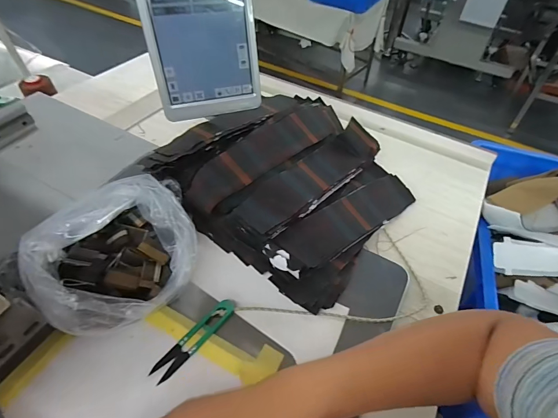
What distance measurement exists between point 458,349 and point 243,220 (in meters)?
0.26

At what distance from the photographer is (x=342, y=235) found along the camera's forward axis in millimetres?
447

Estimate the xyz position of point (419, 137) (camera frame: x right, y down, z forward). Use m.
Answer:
(0.277, -0.141, 0.662)

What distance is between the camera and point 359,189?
1.664 feet

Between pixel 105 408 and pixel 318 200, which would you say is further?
pixel 318 200

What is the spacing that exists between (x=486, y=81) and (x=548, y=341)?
2.67 meters

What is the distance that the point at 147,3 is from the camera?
0.44 metres

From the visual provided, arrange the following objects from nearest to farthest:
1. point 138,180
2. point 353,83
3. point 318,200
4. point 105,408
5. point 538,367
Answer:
point 538,367
point 105,408
point 138,180
point 318,200
point 353,83

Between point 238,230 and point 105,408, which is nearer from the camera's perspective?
point 105,408

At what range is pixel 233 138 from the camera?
557mm

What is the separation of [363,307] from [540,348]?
0.19 meters

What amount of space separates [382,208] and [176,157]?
1.000 ft

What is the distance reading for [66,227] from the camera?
381mm

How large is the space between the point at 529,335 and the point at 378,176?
12.62 inches

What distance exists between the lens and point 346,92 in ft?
7.09

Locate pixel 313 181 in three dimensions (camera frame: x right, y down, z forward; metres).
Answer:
(0.048, -0.038, 0.476)

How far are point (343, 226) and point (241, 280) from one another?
150 millimetres

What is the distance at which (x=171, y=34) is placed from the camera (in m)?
0.47

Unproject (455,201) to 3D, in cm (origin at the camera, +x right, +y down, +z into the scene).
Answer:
(28.6, -1.3, 54.2)

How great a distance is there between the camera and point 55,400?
34.0cm

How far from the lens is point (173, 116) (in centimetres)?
51.7

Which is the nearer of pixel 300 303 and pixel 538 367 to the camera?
pixel 538 367

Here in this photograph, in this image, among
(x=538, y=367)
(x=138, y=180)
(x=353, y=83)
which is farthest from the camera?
(x=353, y=83)
